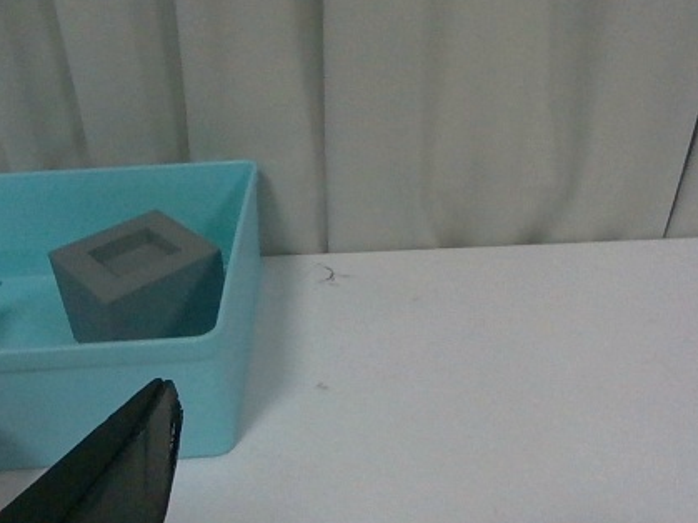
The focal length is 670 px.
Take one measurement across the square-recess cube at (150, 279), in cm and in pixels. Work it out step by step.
Real span: about 11.9 cm
Edges: (65, 305), (220, 259)
Apparent span = sqrt((220 - 65)^2 + (305 - 259)^2) = 162 px
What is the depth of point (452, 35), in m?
0.512
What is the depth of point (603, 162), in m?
0.578
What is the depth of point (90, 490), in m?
0.075
